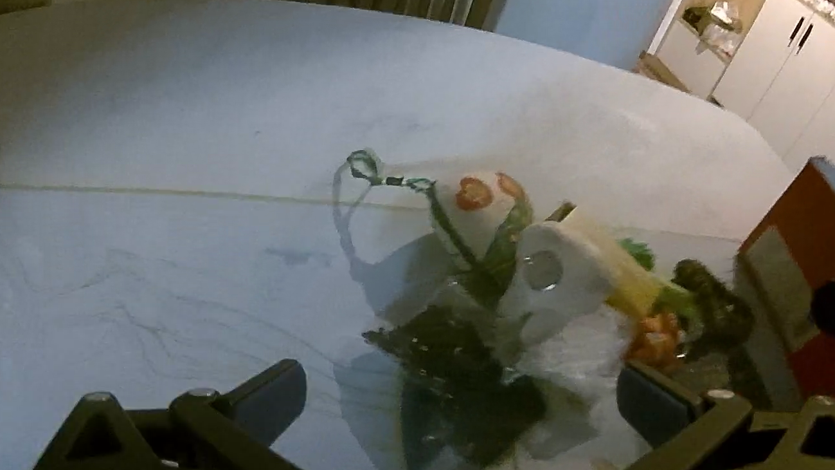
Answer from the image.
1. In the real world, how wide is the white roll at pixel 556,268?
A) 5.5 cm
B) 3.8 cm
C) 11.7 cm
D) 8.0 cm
A)
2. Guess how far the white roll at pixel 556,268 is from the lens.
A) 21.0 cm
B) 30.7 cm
A)
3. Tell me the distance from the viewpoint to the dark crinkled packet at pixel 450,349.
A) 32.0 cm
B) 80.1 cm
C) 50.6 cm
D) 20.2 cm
D)
